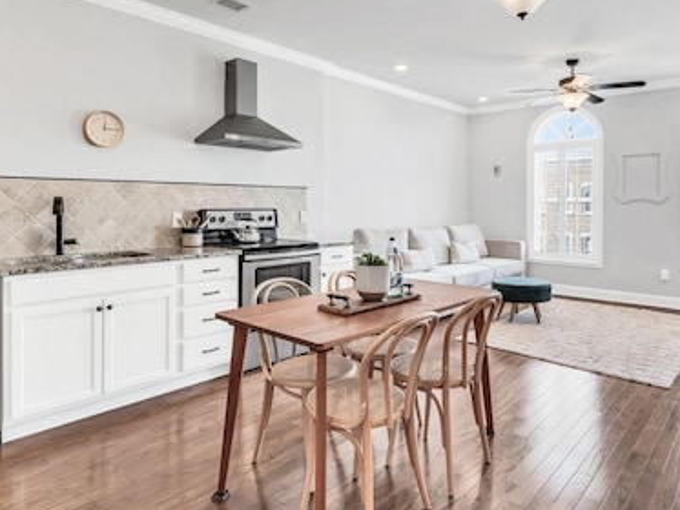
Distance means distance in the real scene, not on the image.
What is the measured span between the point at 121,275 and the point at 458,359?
83.7 inches

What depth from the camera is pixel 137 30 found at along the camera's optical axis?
148 inches

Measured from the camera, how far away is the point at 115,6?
3.61 meters

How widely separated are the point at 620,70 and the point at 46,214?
578 centimetres

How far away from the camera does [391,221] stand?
6.66 m

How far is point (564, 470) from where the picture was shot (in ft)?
8.52

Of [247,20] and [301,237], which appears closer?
[247,20]

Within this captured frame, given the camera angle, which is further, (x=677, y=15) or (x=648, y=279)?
(x=648, y=279)

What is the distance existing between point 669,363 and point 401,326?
3.30 metres

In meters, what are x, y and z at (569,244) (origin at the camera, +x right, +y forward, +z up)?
(3.19, 6.97, 0.16)

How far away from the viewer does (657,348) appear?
4548 mm

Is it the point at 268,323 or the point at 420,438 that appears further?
the point at 420,438

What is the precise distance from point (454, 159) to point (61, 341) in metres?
6.02

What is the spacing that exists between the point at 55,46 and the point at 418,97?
4649 mm

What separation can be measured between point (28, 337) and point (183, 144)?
185cm

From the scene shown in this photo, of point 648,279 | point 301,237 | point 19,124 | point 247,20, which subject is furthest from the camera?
point 648,279

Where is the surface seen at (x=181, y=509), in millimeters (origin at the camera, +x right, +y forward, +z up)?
(-680, 2360, -1085)

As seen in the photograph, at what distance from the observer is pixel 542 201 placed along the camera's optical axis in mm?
7184

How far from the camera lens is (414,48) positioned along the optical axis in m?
4.76

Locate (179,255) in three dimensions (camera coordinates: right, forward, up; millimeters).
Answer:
(-1101, 3590, 11)

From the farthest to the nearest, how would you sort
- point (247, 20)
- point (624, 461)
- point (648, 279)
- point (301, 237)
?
point (648, 279) > point (301, 237) > point (247, 20) > point (624, 461)

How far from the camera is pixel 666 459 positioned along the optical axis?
268 centimetres

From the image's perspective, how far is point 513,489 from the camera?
2447mm
